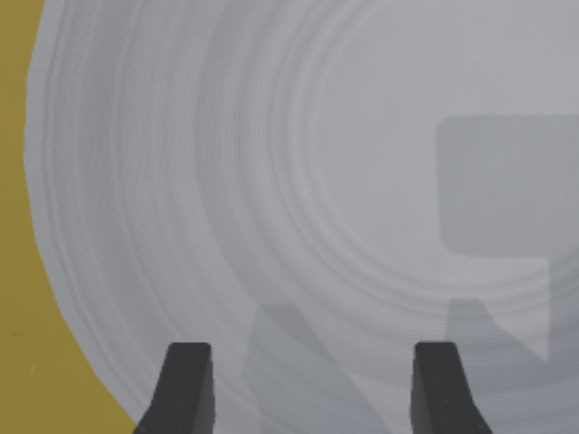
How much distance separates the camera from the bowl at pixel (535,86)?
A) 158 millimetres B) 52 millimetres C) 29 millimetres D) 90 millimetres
A

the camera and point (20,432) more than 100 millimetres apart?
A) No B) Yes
B

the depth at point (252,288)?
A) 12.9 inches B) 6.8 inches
B

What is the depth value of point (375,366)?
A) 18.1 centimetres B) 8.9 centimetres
A

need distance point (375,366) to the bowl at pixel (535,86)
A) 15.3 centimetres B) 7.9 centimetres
B

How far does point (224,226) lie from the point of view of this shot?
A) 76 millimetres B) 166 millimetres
B

